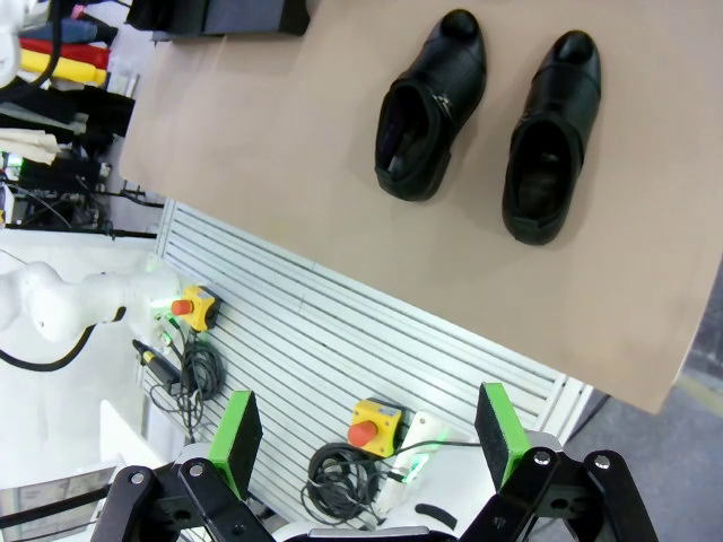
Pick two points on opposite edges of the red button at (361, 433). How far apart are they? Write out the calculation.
Physical size ≈ 4.9 cm
Edge pixels: (348, 438), (377, 429)
Apparent size = √((377 - 348)² + (438 - 429)²) = 30 px
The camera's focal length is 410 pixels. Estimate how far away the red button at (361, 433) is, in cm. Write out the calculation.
Depth = focal length · physical size / apparent size = 410 · 4.9 / 30 = 67.0 cm
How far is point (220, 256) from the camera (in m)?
0.903
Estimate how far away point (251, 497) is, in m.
0.877
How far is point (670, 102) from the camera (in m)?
0.356
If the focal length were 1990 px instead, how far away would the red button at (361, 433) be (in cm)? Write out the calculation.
Depth = focal length · physical size / apparent size = 1990 · 4.9 / 30 = 325.0 cm
